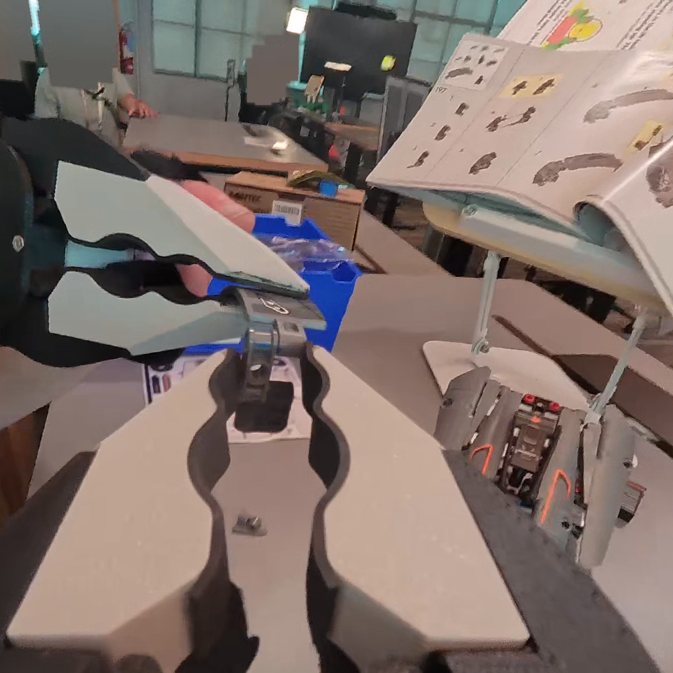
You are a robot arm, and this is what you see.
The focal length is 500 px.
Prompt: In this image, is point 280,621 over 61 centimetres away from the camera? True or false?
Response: false

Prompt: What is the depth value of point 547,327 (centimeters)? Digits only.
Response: 79.0

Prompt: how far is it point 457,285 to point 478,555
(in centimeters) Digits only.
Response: 84.5

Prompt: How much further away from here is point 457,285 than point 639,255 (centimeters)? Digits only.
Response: 49.8

